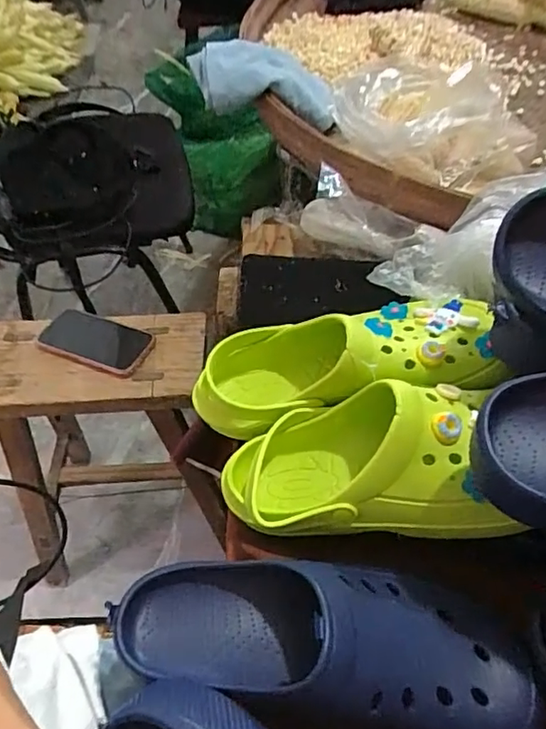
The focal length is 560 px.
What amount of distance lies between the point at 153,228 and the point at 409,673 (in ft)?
3.385

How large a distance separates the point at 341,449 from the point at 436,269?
0.192m

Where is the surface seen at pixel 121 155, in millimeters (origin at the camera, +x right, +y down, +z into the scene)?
(-323, -444, 1226)

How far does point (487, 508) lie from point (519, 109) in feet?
2.400

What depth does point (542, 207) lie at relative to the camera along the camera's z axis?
0.386 meters

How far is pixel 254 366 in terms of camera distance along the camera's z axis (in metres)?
0.569

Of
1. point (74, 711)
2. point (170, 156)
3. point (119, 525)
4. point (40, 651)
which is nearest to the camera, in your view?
point (74, 711)

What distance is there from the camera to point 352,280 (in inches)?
24.11

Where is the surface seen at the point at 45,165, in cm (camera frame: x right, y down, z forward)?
(-52.6, -45.8, 133.1)

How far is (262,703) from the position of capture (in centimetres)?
33.5

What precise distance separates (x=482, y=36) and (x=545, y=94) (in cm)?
23.0

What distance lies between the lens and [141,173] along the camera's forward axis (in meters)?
1.241

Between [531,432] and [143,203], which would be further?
[143,203]

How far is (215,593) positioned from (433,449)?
0.654ft

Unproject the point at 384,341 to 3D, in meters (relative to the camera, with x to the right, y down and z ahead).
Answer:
(0.094, -0.019, 0.471)

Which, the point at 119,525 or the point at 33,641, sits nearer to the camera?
the point at 33,641

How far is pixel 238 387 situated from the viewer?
57.2 centimetres

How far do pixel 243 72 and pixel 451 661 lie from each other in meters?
0.814

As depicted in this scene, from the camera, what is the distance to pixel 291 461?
50.2 cm

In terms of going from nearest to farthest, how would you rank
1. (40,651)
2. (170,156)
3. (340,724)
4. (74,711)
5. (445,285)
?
(340,724) < (74,711) < (40,651) < (445,285) < (170,156)

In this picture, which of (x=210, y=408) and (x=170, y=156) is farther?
(x=170, y=156)

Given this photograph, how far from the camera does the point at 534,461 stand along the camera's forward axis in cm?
33.1

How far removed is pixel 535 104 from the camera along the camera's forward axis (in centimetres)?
88.7
